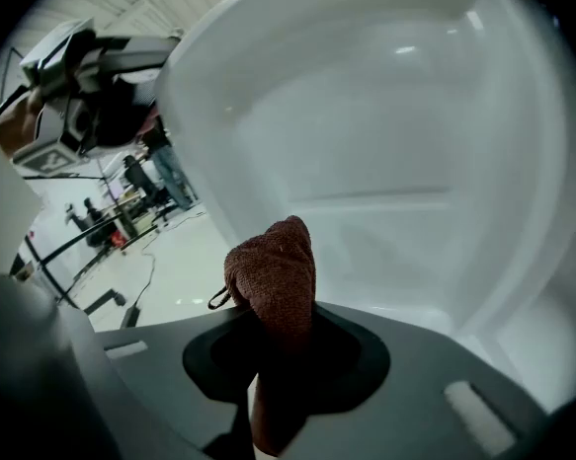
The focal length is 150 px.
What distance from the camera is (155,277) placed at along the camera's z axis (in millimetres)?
543

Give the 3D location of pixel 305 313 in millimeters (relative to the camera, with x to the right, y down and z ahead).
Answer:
(11, 49, 81)

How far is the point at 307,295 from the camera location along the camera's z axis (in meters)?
0.086

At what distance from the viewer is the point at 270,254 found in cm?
9.2

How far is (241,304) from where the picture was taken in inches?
3.41

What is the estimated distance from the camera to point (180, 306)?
0.356 m

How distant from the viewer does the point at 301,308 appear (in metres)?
0.081

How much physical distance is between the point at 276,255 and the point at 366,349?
0.225 ft

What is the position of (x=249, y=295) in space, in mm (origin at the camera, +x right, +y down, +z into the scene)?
(-22, 38, 81)

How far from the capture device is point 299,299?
0.083 meters

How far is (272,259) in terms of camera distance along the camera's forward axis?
0.292 ft

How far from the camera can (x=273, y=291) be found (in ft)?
0.261

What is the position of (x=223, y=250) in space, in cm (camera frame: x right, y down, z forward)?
(-26.7, 8.5, 58.8)
